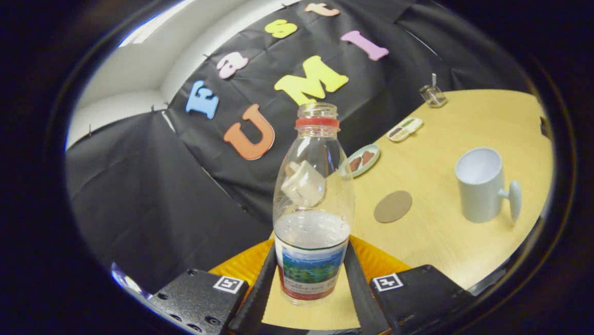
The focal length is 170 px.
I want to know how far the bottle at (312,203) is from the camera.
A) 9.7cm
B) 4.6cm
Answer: A
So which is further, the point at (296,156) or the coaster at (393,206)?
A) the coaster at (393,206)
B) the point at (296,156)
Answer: A
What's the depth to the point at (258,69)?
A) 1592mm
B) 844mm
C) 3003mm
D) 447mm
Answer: B
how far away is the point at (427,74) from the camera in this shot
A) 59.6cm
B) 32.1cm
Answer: A
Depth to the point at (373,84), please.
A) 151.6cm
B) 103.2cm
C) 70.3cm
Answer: C
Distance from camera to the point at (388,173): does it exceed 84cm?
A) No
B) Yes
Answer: A
